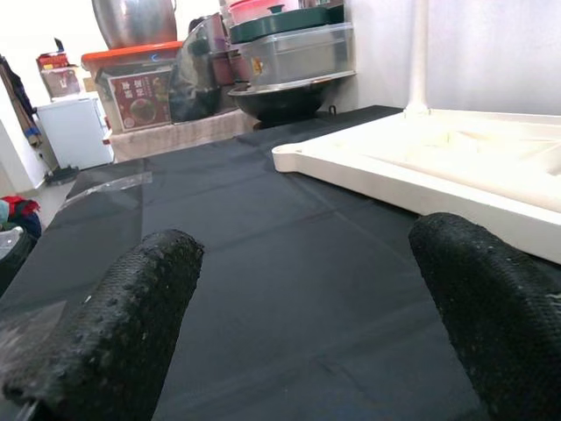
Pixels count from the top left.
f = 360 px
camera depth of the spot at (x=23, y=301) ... 36.4 cm.
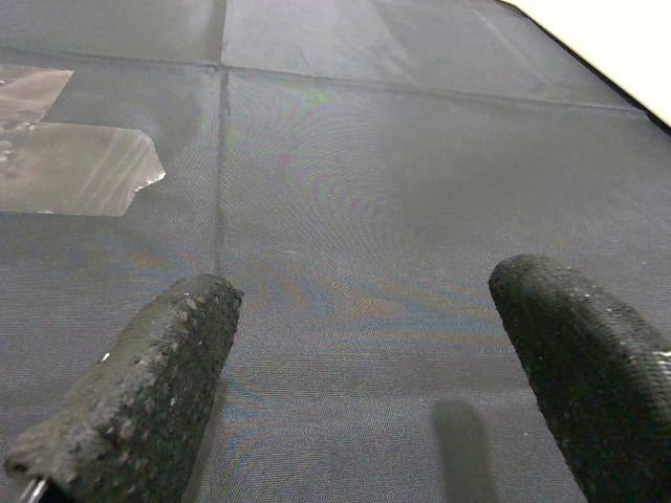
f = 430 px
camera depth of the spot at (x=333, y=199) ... 21.6 cm.
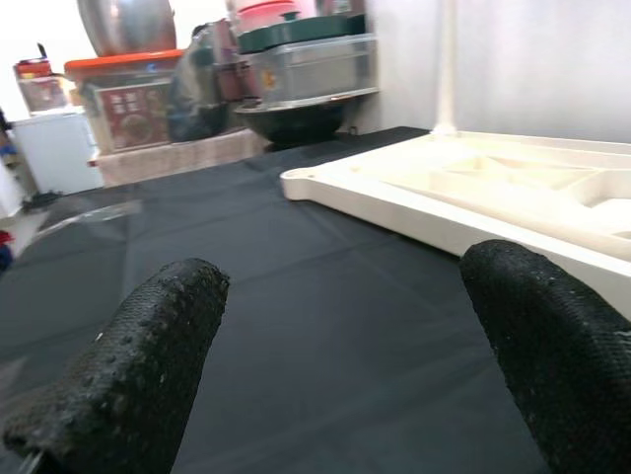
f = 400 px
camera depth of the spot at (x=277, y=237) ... 48.9 cm.
